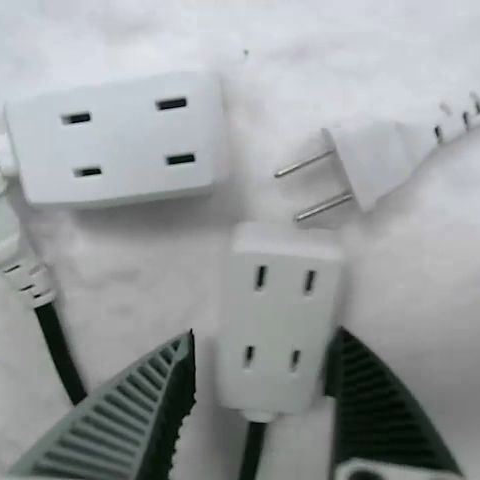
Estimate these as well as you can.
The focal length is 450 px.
The white two-socket outlet measures 1.2 in across.
Seen from the camera, the wider outlet block lies at a depth of 3.8 in.
The camera sees the white two-socket outlet at a depth of 4.5 in.
The depth of the loose two-prong plug is 4.2 in.
